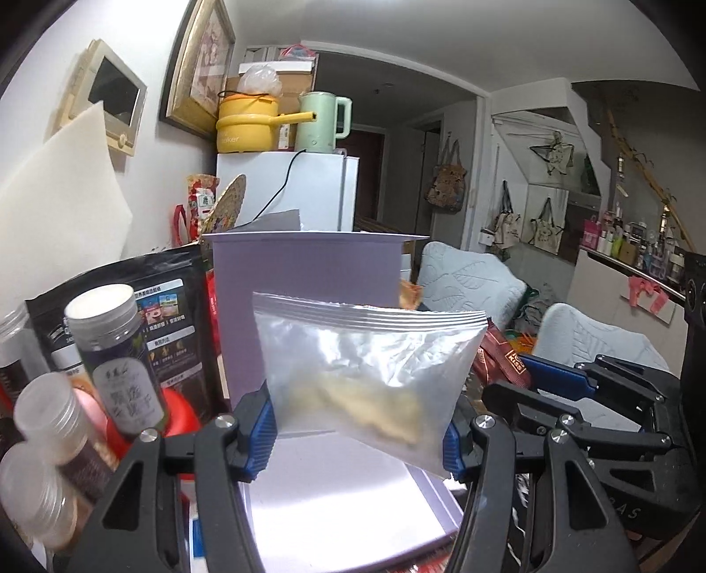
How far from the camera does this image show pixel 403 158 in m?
3.129

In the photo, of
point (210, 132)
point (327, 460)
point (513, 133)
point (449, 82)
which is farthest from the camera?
point (513, 133)

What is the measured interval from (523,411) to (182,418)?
0.251m

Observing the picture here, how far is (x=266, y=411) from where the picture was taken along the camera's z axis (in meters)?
0.084

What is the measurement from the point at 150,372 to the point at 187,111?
2.267ft

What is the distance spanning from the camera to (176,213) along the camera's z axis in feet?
2.073

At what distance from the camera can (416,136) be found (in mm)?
2822

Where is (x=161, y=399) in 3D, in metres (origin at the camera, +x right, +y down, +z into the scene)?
(-0.150, 0.080, 0.164)

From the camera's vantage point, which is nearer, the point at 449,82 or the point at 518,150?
the point at 449,82

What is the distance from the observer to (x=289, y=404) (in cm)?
8.5

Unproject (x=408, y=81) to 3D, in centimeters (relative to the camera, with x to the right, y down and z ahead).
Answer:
(43.6, -166.2, 155.0)

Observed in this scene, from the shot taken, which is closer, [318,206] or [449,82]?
[318,206]

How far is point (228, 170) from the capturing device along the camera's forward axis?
78.4 centimetres

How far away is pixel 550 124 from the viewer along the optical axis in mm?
1546

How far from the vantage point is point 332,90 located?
1934 mm

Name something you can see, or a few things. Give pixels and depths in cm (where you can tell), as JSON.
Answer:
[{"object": "open lilac box", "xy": [336, 498], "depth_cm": 26.3}, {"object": "black pouch", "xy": [146, 309], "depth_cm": 22.1}, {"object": "clear zip bag", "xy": [366, 366]}, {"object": "red canister", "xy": [177, 414], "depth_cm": 18.7}]

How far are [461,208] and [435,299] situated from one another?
1449mm

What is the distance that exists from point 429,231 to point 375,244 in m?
2.494
